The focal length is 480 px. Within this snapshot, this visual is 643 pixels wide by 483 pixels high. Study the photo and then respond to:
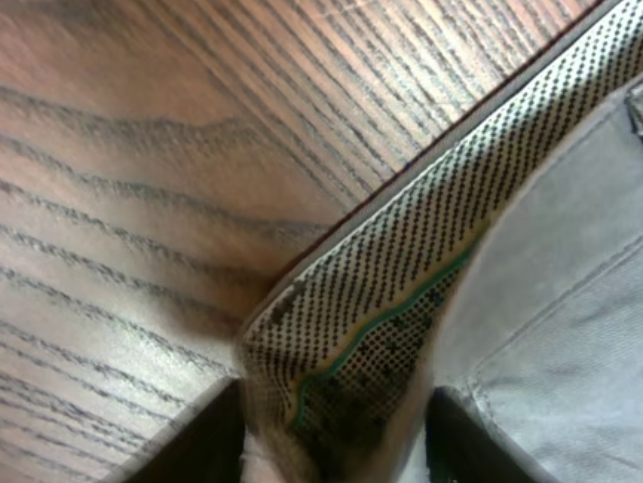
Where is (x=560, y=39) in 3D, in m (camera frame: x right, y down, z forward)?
(0.048, -0.041, 0.094)

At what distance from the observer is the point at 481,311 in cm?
10.9

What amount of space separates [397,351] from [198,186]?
5.7cm

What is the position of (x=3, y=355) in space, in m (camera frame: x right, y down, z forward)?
(-0.067, 0.024, 0.104)

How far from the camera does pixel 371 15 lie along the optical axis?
0.299 ft

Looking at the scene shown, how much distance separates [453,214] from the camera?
10.3 cm

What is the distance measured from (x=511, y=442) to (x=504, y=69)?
0.09 metres

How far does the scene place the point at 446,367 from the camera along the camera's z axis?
112 millimetres

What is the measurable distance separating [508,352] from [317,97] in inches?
2.86

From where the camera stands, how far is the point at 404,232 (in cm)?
10.3

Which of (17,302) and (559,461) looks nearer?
(17,302)

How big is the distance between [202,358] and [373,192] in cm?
5.3

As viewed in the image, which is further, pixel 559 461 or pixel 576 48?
pixel 559 461

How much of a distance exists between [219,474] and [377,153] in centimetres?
6.6

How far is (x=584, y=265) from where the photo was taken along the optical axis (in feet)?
0.35

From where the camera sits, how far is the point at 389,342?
0.11m

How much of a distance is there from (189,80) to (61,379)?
0.229 ft

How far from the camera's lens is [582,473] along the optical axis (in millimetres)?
127

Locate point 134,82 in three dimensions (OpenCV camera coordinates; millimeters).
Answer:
(-35, -29, 90)

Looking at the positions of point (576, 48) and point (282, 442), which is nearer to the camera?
point (576, 48)

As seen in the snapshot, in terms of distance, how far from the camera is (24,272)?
0.10 m
